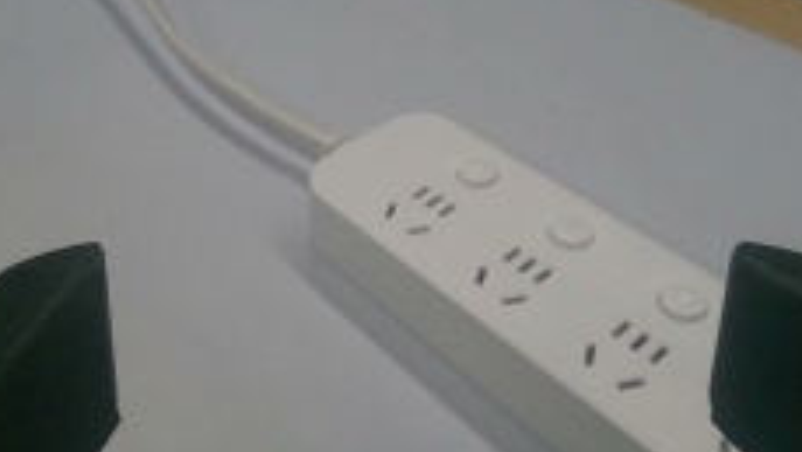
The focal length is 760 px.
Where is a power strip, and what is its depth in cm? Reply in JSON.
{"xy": [558, 306], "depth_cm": 23.1}
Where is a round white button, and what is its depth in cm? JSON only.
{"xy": [681, 296], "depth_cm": 22.9}
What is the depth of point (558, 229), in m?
0.252
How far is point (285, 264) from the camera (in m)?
0.292
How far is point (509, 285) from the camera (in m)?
0.238
